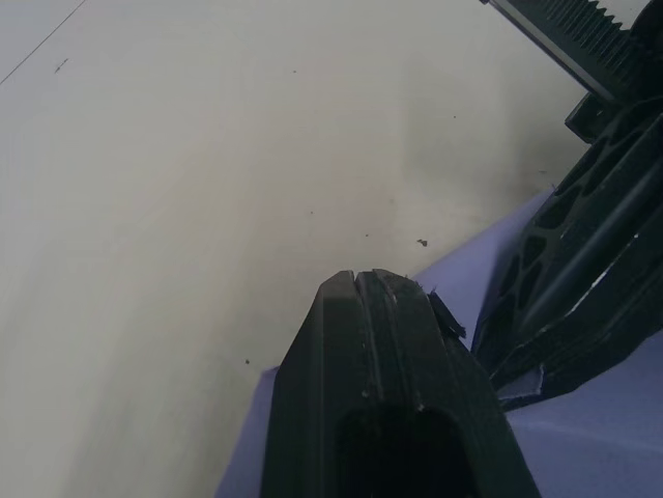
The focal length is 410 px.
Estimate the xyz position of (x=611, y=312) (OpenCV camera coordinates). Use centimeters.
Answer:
(4.9, 1.1, 7.1)

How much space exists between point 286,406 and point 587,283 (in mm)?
56

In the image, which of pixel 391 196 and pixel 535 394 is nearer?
pixel 535 394

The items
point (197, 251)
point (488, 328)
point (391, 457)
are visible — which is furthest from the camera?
point (197, 251)

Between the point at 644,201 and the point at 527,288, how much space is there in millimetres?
25

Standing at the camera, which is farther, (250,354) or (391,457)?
(250,354)

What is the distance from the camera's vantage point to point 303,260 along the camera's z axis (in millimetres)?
127

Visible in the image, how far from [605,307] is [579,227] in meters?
0.015

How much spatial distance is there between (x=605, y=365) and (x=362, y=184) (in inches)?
3.54

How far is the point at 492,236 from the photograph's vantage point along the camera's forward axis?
4.18 inches

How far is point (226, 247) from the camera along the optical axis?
0.440 feet

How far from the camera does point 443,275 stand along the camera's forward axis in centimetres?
10.0

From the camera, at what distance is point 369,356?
0.202ft

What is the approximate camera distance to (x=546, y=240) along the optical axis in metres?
0.084

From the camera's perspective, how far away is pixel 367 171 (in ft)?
0.473

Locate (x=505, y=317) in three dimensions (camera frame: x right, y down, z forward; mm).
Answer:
(35, 14, 83)

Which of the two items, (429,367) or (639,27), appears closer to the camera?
(429,367)

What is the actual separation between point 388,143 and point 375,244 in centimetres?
4.5

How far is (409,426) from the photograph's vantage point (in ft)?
0.186

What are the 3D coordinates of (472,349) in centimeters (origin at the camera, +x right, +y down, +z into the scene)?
(3.1, 2.2, 9.0)

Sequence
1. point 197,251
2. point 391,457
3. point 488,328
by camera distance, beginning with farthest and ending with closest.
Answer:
point 197,251 → point 488,328 → point 391,457

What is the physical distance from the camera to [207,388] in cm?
10.7

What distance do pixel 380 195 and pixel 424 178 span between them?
0.016 metres
